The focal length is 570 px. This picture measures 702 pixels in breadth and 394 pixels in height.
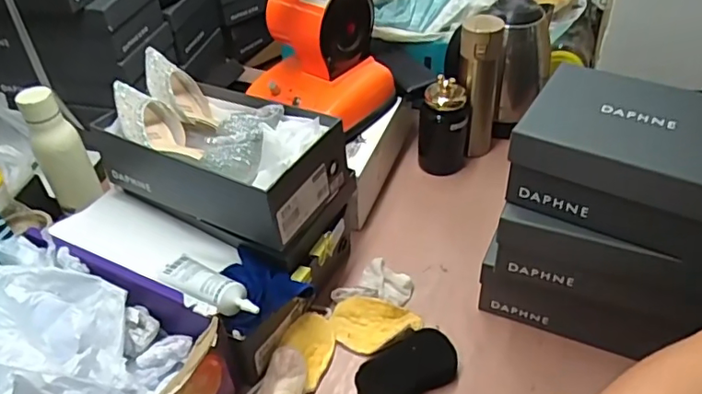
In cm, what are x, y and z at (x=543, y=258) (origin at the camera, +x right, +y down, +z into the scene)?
(21.4, 6.8, 64.0)

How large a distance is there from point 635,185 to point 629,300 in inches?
5.89

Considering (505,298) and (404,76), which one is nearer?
(505,298)

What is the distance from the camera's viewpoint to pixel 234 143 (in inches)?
25.86

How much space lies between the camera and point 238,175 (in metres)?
0.664

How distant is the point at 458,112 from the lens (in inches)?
35.60

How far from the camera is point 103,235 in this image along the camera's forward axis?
749 mm

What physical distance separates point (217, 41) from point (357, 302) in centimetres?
71.1

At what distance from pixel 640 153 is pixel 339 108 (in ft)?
1.554

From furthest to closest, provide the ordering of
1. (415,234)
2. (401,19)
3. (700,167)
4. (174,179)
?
(401,19) → (415,234) → (174,179) → (700,167)

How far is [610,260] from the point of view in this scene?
1.975 feet

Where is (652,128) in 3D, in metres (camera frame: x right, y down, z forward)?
(0.301, -0.069, 0.573)

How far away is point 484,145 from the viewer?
101.9 cm

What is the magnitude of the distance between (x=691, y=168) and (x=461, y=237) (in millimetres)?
370

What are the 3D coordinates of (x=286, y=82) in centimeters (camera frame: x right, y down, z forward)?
(-9.7, -17.2, 85.9)

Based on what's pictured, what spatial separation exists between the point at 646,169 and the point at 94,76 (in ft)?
2.728

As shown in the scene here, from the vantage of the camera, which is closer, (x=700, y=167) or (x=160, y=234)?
(x=700, y=167)

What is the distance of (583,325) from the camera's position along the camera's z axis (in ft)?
2.237

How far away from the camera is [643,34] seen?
3.203 ft

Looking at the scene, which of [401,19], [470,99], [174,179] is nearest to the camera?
[174,179]

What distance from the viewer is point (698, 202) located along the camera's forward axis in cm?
51.7

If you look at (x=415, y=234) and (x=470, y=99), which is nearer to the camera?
(x=415, y=234)

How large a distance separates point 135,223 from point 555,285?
53.6 centimetres
